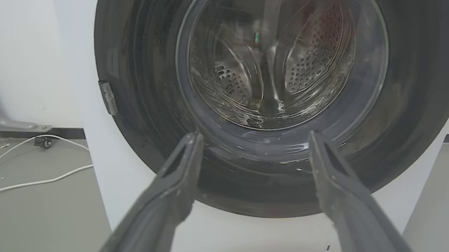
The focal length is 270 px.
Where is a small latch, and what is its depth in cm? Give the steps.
Location: (109, 98)
Edges: (103, 82), (115, 116)
Span in pixels = sqrt((115 - 103)^2 + (116 - 82)^2) = 36 px
True span: about 4.7 cm
Distance = focal length * true span / span in pixels = 270 * 4.7 / 36 = 35.2 cm
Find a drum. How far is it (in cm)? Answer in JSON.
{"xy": [308, 59], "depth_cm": 45.0}
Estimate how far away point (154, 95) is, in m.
0.386
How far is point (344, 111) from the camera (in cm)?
46.6
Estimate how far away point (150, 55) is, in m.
0.363
